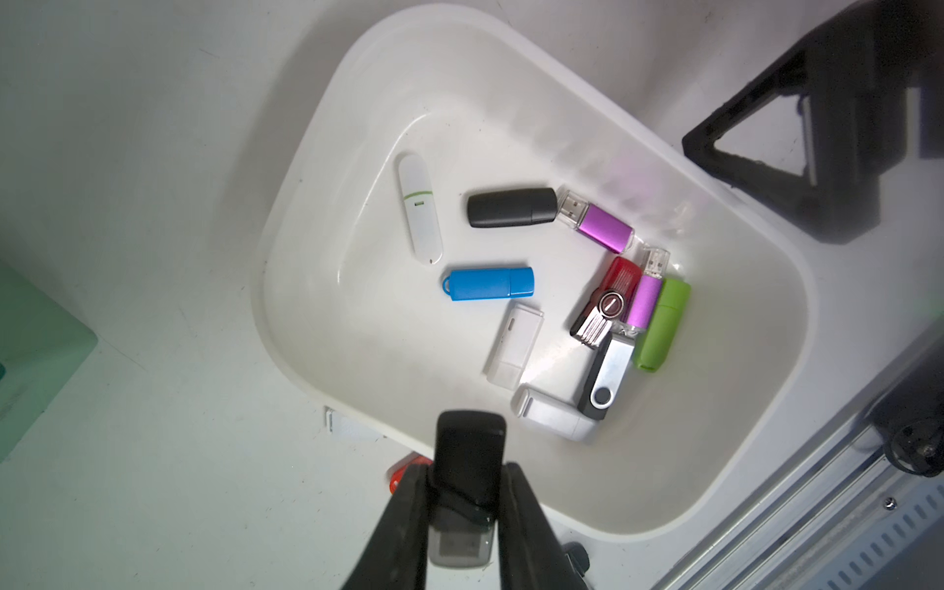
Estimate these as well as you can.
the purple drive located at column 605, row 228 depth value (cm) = 20
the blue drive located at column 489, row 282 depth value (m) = 0.20
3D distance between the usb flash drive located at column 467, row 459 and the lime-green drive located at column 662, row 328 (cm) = 18
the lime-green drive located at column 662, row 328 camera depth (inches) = 8
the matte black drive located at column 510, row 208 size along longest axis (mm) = 54
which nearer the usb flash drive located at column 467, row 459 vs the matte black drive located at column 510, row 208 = usb flash drive
